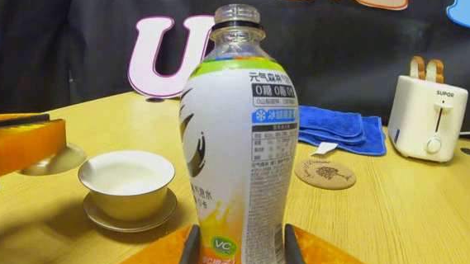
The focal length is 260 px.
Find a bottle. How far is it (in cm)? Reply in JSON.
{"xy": [239, 112], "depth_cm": 9.6}
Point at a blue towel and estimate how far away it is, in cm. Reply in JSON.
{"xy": [372, 148], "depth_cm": 47.5}
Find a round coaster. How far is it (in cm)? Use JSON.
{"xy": [320, 172], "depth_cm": 37.6}
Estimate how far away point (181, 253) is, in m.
0.105
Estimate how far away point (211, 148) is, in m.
0.100
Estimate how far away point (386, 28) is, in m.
0.578
